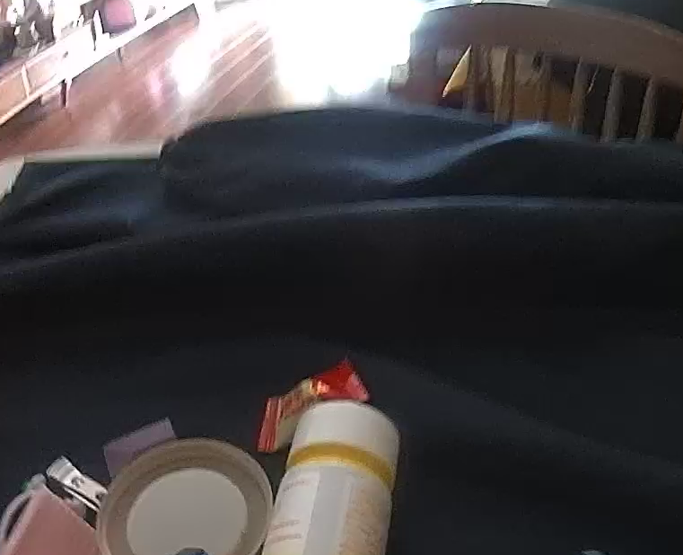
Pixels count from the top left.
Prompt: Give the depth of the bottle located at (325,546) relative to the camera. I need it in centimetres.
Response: I'd say 21 cm.

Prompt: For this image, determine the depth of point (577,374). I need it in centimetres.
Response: Looks like 31 cm.

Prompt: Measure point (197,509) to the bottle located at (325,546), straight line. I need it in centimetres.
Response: Close to 7 cm.

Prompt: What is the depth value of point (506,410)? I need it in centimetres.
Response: Approximately 28 cm.

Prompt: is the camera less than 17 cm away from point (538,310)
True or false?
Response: false

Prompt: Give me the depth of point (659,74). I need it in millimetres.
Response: I'd say 834 mm.

